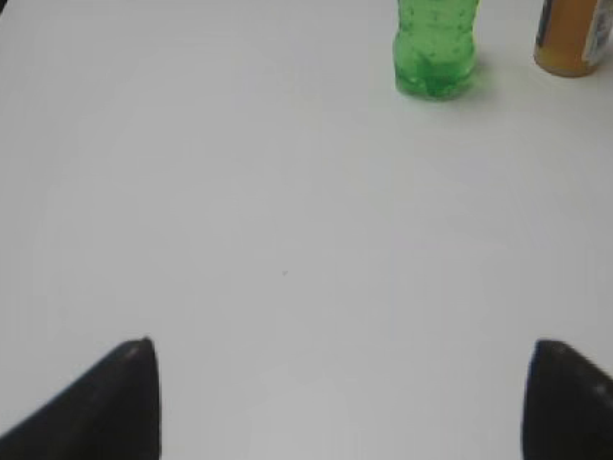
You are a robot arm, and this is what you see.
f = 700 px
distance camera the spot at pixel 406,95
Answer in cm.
53.9

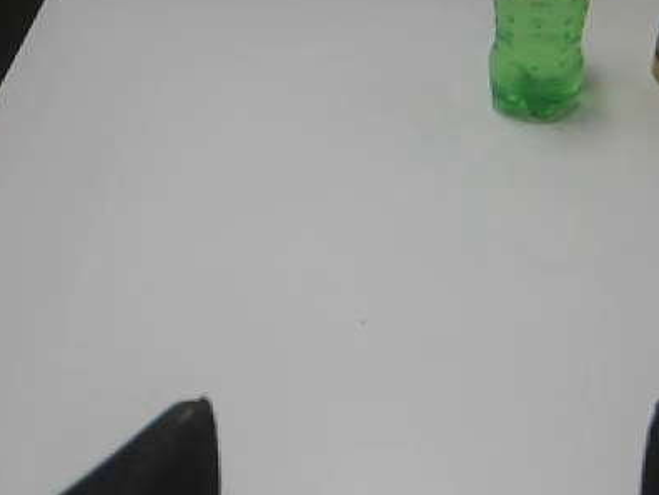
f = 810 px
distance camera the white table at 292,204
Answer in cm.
50.3

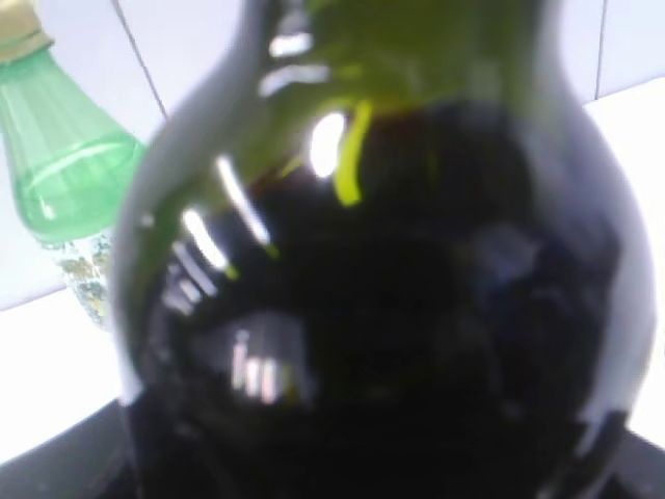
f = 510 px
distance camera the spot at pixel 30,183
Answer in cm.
22.4

